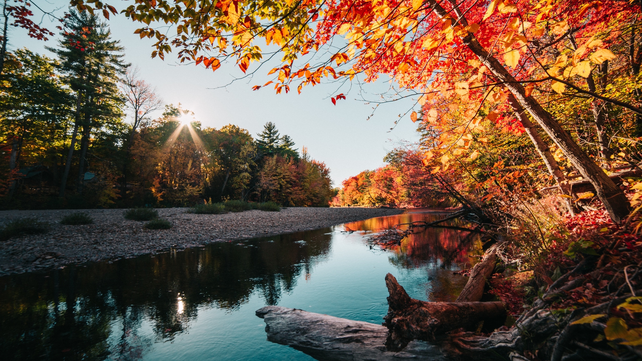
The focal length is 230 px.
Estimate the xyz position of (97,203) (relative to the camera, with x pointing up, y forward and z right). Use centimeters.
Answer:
(-155, 1581, -1506)

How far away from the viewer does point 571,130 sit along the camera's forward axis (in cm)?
598

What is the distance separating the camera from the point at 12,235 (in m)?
8.02

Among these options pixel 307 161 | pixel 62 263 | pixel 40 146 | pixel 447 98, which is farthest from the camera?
pixel 307 161

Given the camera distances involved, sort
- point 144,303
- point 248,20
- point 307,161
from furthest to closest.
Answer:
point 307,161 → point 144,303 → point 248,20

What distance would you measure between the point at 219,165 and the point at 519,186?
86.6 feet

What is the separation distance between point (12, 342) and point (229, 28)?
5.47 m

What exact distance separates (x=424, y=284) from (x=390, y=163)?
835 centimetres

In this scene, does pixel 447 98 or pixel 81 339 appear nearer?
pixel 447 98

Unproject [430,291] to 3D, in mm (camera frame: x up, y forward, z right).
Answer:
(-2300, 4871, 2274)

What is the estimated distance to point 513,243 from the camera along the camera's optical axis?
3.67 meters

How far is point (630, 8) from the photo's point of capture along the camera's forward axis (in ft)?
11.5

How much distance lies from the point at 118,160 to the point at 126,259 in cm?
1595

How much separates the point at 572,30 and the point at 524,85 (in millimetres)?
4653

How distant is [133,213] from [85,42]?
43.0 feet

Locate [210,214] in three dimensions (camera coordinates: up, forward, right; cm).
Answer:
(-229, 1560, -733)

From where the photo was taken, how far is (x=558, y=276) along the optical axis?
239cm

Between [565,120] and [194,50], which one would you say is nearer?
[194,50]

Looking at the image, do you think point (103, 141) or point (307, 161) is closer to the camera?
point (103, 141)

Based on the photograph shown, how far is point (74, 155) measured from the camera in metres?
18.7

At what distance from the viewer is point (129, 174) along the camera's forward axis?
20.1 metres

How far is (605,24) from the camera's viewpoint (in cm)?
393

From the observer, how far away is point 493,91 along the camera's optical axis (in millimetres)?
2283
